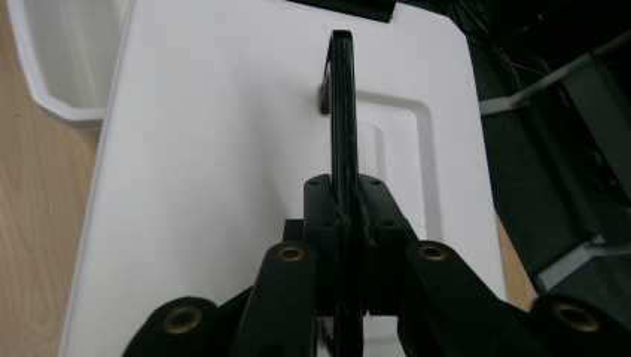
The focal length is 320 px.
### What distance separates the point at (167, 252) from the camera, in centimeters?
It's 13.6 centimeters away.

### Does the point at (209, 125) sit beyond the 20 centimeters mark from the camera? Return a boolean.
False

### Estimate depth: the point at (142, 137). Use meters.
Roughly 0.154 meters from the viewpoint.

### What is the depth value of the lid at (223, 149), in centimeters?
Approximately 16.8 centimeters.

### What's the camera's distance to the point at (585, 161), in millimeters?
Its depth is about 1634 millimeters.

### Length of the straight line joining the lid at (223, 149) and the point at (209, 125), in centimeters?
Close to 1.5 centimeters.

